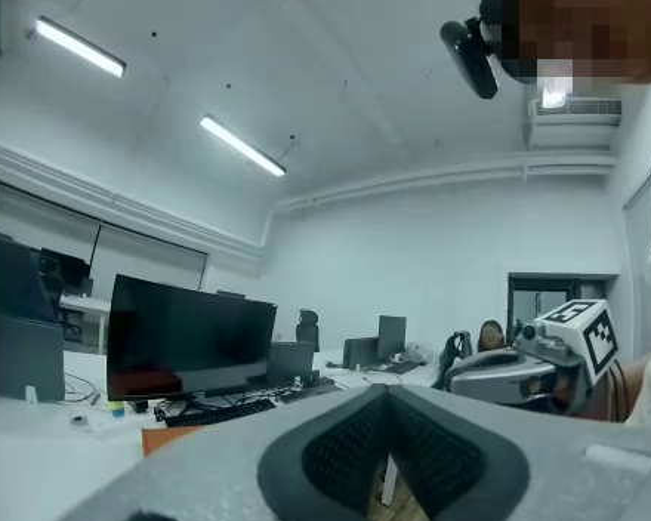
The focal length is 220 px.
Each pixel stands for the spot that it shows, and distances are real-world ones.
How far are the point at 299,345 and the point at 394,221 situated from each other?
2.26 m

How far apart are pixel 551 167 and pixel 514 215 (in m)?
0.67

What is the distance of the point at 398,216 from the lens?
9.645ft

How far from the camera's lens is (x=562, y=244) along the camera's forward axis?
1490mm

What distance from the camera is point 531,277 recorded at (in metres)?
1.72

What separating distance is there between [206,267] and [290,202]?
188.1 cm

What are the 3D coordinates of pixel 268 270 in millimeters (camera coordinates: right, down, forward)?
(-1130, 183, 4535)

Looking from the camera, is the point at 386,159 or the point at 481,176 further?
the point at 386,159

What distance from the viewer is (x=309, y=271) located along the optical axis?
148.18 inches

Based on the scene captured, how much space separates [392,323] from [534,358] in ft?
6.28

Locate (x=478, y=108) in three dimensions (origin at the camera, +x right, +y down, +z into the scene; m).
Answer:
(1.567, -1.754, 1.846)

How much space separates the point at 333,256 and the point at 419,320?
1.67m

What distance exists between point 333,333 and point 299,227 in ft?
6.90

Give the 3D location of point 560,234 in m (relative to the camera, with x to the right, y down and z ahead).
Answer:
(2.413, -0.339, 1.532)

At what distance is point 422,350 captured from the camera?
2.05 meters

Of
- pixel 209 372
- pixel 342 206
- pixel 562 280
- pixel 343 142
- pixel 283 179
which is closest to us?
pixel 209 372

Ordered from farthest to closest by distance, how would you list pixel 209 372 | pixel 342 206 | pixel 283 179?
1. pixel 283 179
2. pixel 342 206
3. pixel 209 372

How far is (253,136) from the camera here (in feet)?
10.67

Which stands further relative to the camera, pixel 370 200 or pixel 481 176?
pixel 370 200

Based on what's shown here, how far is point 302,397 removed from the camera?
1.04 metres

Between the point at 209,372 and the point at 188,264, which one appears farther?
the point at 188,264

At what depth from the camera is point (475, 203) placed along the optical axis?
227.2 cm

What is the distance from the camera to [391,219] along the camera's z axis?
3.00m
